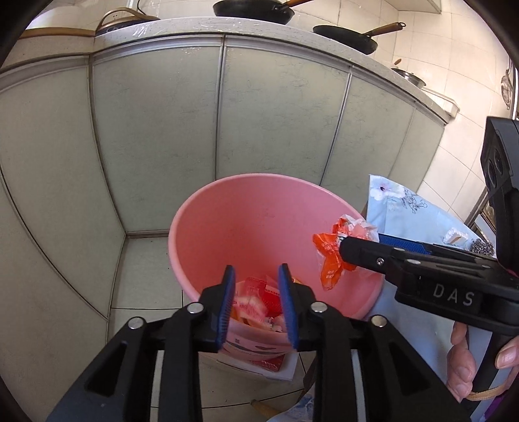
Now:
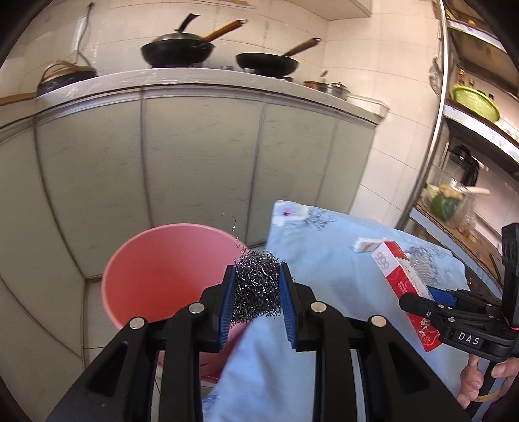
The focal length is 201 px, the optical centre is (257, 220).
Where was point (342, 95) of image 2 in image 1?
[418, 86]
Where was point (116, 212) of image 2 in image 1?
[176, 164]
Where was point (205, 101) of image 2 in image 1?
[292, 60]
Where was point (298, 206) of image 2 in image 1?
[393, 183]
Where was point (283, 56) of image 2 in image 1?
[365, 35]
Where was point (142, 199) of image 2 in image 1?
[209, 153]
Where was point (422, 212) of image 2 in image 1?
[486, 219]
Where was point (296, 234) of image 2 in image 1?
[397, 211]
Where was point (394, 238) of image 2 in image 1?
[470, 238]
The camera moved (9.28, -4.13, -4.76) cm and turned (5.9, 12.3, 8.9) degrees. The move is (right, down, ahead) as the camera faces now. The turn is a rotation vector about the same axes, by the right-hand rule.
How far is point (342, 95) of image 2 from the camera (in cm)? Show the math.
In image 1: (418, 86)
Lens distortion: too large to triangulate
Depth by eye ≈ 81.4 cm
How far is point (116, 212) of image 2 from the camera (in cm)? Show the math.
In image 1: (176, 164)
Lens distortion: too large to triangulate
Depth by eye ≈ 55.6 cm
